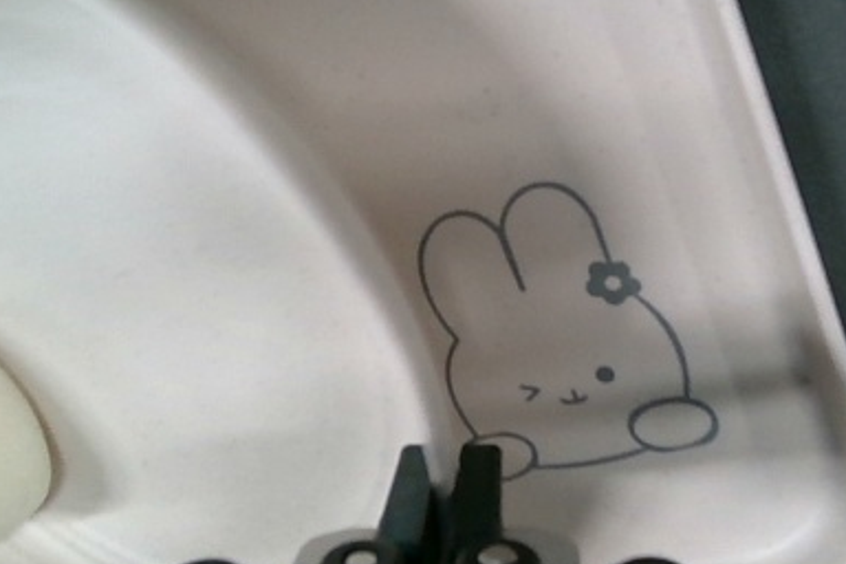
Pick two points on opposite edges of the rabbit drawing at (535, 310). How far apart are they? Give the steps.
Physical span ≈ 5.8 cm
Edge pixels: (488, 216), (611, 462)
Span in pixels = √((611 - 488)² + (462 - 216)²) = 275 px
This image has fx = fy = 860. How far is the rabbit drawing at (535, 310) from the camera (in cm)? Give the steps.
Distance from the camera = focal length · physical span / span in pixels = 860 · 5.8 / 275 = 18.1 cm
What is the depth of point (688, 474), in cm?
17.3
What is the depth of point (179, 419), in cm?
19.1
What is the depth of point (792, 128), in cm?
15.2
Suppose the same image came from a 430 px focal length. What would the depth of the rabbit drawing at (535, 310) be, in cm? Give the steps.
Distance from the camera = focal length · physical span / span in pixels = 430 · 5.8 / 275 = 9.1 cm
